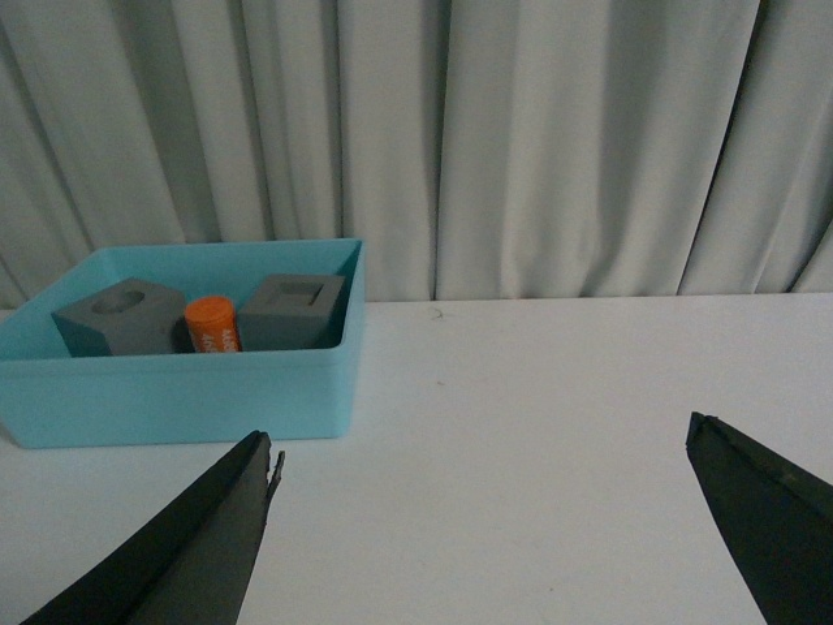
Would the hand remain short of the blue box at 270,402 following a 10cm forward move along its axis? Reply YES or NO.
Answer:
YES
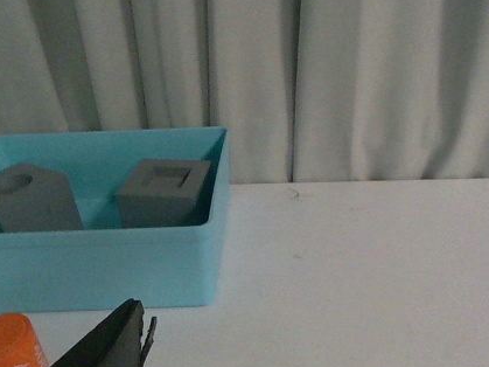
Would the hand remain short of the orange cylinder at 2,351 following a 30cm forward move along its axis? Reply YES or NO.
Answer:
NO
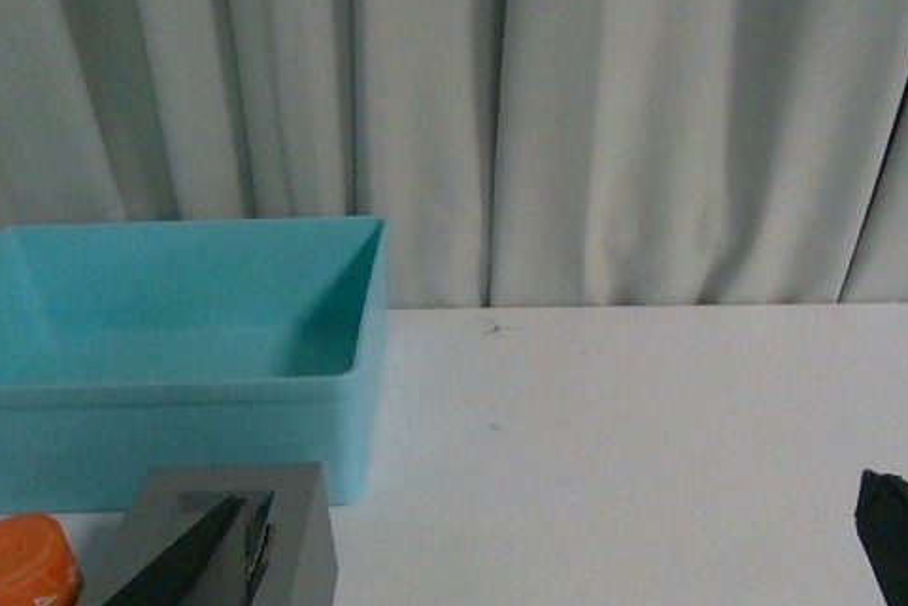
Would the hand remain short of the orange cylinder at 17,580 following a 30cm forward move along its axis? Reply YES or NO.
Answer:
NO
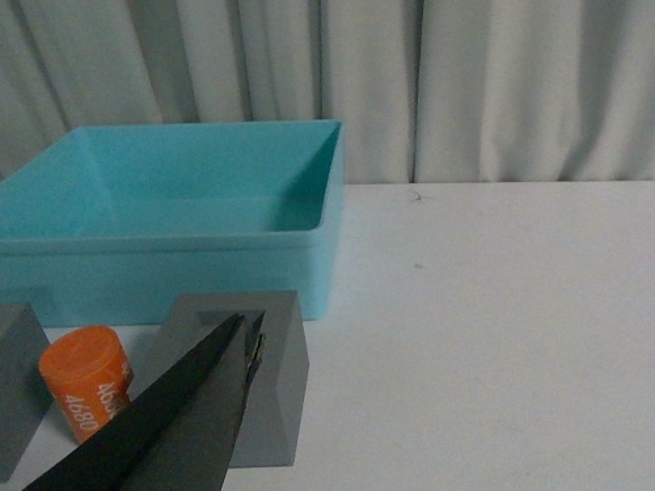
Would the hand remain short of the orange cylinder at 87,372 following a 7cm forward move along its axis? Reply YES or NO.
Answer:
YES
